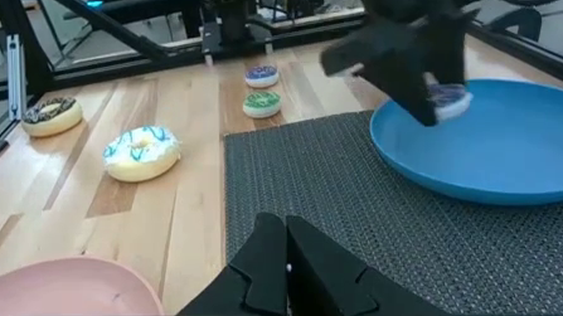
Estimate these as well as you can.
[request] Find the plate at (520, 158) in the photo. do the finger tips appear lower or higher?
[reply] lower
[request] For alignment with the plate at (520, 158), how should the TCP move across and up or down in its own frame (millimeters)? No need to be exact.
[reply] right: 231, then down: 67
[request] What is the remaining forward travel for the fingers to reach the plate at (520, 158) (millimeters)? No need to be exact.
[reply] 241
